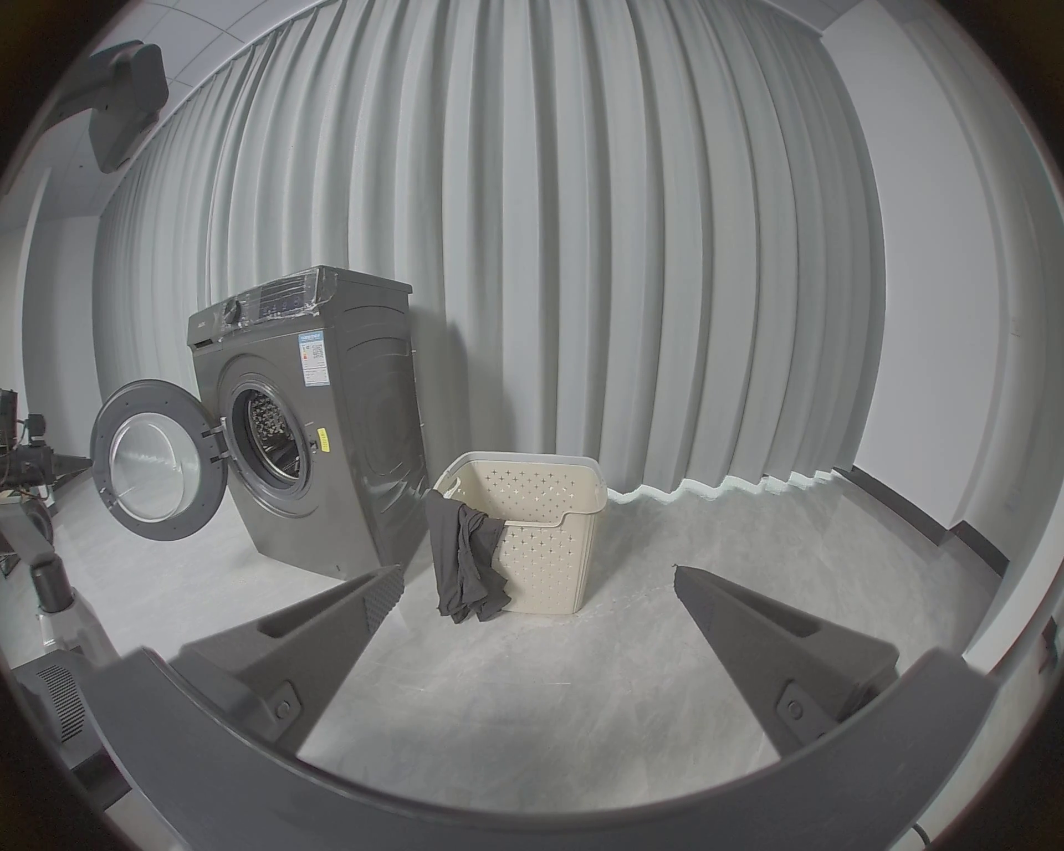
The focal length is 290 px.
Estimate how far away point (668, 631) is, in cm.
60.3
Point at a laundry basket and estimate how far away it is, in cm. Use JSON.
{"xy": [548, 501], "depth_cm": 83.4}
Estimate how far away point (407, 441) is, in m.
0.863
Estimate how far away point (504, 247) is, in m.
0.944
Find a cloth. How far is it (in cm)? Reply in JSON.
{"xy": [463, 536], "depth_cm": 55.7}
